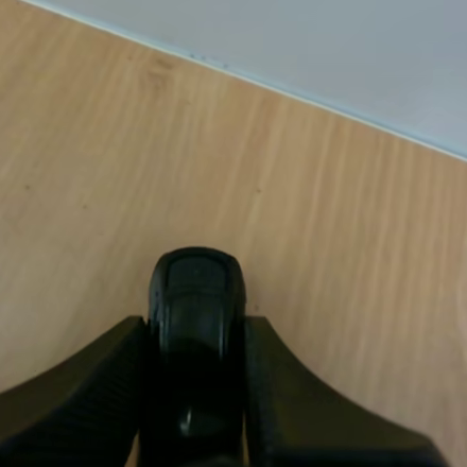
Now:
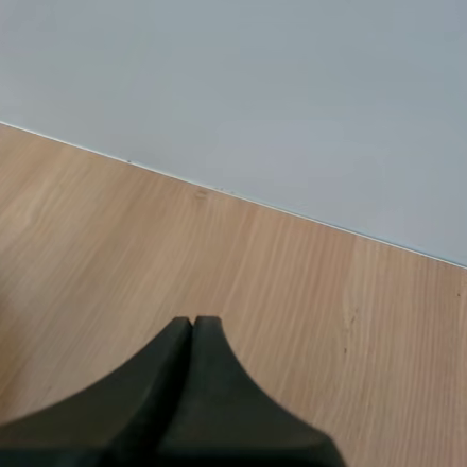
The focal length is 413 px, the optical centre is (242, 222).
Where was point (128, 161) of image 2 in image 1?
out of view
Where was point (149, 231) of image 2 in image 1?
[45, 146]
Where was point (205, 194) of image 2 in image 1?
[169, 68]
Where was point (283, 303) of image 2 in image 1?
[338, 311]
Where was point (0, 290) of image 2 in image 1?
out of view
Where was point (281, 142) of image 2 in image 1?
out of view
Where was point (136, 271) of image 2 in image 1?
[12, 239]
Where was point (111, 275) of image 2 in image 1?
out of view
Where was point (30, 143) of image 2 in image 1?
out of view
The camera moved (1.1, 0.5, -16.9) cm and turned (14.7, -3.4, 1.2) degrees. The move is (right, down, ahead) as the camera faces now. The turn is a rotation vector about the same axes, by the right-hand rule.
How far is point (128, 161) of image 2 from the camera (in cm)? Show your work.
Match in image 1: out of view, so can't triangulate
Estimated depth ≈ 36.0 cm
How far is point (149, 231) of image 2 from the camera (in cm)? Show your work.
Match in image 1: (45, 146)
Lens distortion: small
With the camera's turn undone = (45, 146) rotated by (-14.7, 3.4, -1.2) degrees = (76, 257)
Parallax in x = 76 − 149 = -73 px
Pixels from centre = 76 − 242 = -166 px
Depth = (focal length × move right − pixels from centre × move ahead) / parallax = (413 × 1.1 − (-166) × (-16.9)) / (-73) = (454.3 − 2805.4) / (-73) = -2351.1 / (-73) = 32.2 cm
